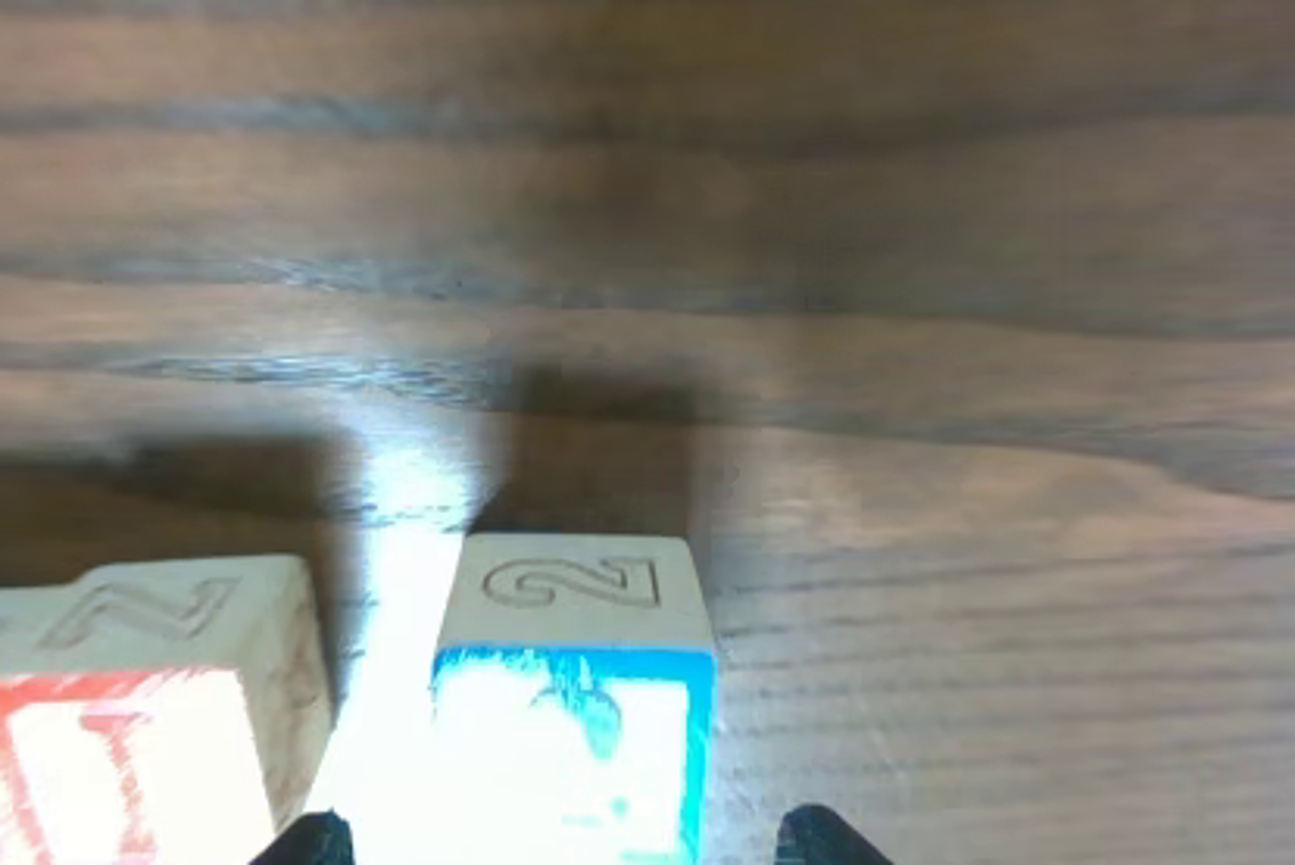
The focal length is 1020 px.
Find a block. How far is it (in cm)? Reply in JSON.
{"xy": [572, 676], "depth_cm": 10.4}
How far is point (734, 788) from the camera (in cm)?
14.6
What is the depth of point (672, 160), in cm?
11.5
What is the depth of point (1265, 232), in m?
0.12
